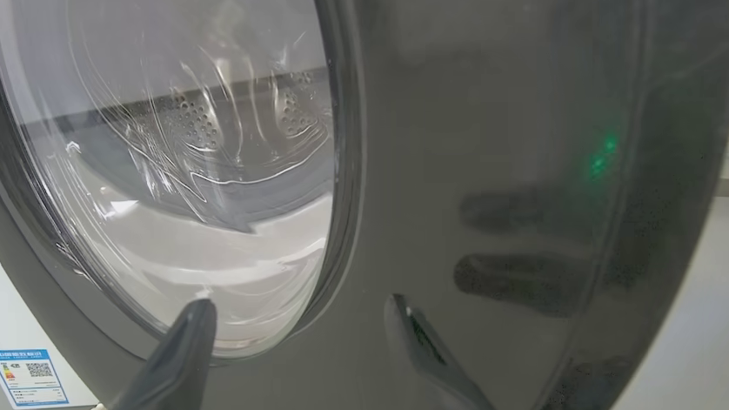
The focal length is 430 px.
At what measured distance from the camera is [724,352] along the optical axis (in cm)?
83.1

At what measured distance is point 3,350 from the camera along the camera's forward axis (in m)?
0.416

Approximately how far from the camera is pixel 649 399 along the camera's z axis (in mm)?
693

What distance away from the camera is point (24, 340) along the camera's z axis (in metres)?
0.417

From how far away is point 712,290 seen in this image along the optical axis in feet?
3.338

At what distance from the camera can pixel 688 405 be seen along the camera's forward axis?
0.699m

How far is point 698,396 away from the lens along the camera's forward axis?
716 millimetres

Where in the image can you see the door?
(497, 61)

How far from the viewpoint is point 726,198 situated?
1553 mm
